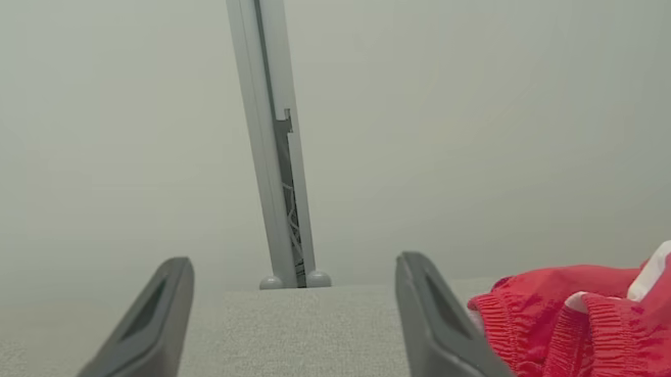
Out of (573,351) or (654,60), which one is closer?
(573,351)

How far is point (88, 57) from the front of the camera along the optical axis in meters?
0.583

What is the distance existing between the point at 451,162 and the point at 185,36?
1.128 ft

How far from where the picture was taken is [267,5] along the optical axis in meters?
0.553

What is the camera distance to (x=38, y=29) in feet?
1.864

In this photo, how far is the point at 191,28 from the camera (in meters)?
0.568

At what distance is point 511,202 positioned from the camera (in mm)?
604

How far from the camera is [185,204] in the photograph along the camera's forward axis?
655 millimetres

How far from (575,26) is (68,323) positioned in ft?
1.918

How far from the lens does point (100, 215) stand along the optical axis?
0.663m

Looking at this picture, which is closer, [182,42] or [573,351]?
[573,351]

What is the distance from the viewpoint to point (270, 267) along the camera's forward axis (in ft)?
2.239

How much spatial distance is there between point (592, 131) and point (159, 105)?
0.497 metres

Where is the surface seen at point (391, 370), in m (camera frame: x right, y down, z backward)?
(0.035, 0.116, -0.327)

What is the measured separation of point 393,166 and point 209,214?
0.820 feet

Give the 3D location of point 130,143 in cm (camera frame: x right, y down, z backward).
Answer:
(-26.5, -5.8, -62.4)

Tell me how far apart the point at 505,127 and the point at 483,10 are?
0.419 ft

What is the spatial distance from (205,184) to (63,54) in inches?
9.29

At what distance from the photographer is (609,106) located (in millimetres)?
554

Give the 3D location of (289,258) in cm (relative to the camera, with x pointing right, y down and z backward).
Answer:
(-6.3, 9.4, -67.0)

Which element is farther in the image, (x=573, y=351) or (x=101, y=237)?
(x=101, y=237)
